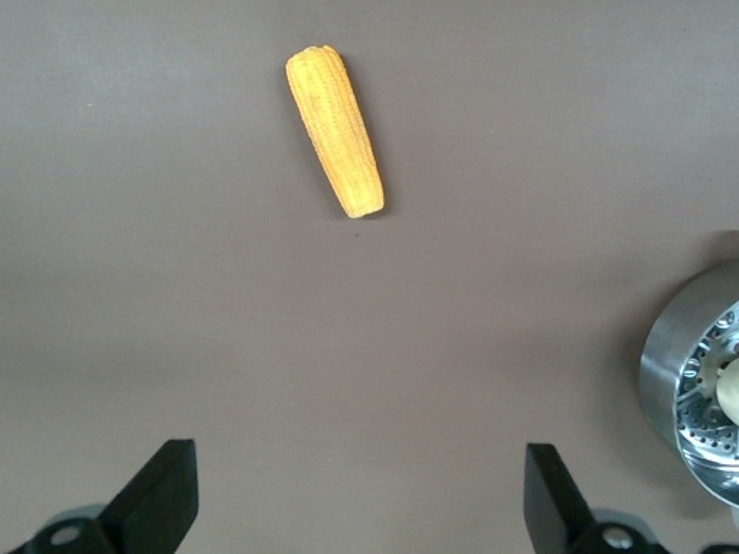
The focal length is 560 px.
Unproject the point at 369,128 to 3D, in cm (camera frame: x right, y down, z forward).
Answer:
(0.1, -14.1, 52.6)

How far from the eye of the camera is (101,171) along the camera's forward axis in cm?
54.9

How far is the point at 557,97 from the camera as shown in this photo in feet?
1.671

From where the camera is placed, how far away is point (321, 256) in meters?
0.559

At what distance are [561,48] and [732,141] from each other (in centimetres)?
19.0

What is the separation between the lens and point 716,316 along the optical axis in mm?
473

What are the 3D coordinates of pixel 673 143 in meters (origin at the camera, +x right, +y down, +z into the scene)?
(0.292, -0.128, 0.513)

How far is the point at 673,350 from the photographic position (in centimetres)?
50.9

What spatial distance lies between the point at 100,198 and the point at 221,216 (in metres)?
0.119

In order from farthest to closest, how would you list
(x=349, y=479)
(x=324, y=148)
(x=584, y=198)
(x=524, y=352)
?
(x=349, y=479) > (x=524, y=352) > (x=584, y=198) > (x=324, y=148)

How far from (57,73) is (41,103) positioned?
0.108ft

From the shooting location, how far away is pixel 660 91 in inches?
19.79

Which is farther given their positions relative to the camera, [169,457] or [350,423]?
[350,423]

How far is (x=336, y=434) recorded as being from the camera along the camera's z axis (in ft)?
1.986

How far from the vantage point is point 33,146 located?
54.6 cm

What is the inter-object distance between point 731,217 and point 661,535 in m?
0.362

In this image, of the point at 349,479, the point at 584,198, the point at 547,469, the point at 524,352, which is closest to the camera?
the point at 547,469

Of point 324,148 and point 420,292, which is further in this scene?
point 420,292

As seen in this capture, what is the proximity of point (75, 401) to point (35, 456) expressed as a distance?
82mm

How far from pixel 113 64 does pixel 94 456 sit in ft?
1.337

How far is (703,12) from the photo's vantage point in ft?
1.587

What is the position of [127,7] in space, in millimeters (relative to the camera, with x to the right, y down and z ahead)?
(-220, -246, 511)
